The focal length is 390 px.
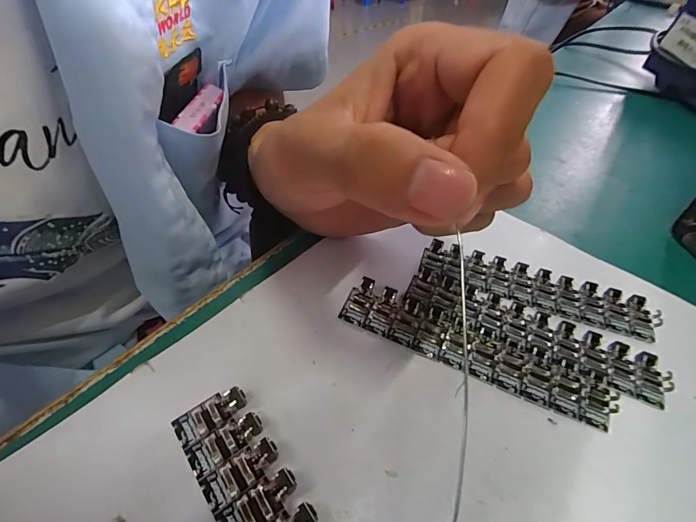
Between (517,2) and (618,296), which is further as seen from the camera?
(517,2)

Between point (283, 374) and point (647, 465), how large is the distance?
0.260m

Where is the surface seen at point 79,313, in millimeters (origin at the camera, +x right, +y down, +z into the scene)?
(-165, 32, 239)

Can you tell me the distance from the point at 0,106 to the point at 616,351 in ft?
0.887

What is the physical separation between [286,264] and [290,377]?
0.061 m

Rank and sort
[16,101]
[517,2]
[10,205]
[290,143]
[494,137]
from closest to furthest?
[494,137], [290,143], [16,101], [10,205], [517,2]

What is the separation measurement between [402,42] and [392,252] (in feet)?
0.336

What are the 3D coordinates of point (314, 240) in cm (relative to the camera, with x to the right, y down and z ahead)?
(-1.7, -1.1, 20.5)

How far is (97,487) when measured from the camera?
0.380ft

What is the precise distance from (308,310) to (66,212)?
129mm

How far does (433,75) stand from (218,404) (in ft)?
0.431

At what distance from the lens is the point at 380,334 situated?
0.542 feet

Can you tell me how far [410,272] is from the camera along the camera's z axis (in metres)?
0.197

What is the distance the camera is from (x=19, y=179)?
170 mm

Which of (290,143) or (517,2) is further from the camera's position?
(517,2)

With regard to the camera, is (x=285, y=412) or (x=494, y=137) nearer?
(x=494, y=137)

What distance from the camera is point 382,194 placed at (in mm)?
105

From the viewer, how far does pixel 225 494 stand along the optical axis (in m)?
0.117

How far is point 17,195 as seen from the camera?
17.4 centimetres

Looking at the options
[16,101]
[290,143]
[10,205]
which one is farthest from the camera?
[10,205]

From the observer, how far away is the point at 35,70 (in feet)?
0.502

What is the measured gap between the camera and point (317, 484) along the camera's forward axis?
4.84 inches

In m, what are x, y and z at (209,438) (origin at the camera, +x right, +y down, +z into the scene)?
(-0.045, 0.058, 0.128)
